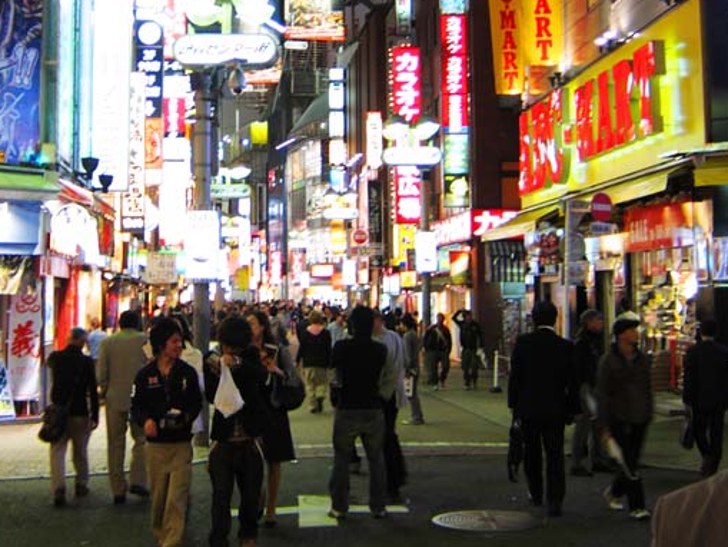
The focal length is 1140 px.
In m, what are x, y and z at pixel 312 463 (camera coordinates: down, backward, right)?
(2.50, -15.36, -0.70)

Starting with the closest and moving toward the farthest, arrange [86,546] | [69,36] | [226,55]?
[86,546]
[226,55]
[69,36]

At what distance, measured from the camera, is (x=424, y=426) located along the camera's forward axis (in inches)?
777

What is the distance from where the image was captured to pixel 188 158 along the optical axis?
3349 cm

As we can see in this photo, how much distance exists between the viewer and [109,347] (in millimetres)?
12678

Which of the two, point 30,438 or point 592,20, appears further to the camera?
point 592,20

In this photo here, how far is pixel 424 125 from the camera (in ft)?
147

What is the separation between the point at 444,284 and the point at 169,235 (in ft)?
76.1

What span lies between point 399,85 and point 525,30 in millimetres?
18275

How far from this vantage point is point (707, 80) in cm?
1928

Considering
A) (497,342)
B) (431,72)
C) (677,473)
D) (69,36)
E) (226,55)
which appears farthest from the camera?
(431,72)

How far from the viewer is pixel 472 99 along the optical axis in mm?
39841

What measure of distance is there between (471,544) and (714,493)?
27.3 ft

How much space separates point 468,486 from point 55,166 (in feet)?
40.0

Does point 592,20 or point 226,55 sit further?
point 592,20

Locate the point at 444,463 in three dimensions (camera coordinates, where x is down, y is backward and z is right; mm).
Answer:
(2452, -15254, 1021)

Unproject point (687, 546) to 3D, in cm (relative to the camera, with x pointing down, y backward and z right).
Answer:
(47, -209, 56)

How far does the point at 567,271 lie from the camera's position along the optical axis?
1652 centimetres

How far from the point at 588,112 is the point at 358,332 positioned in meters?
16.2

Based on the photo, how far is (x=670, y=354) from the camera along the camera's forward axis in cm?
2186

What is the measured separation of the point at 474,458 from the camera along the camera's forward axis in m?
15.7

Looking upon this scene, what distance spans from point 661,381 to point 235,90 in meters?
10.9

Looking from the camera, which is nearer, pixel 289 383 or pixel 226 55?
pixel 289 383
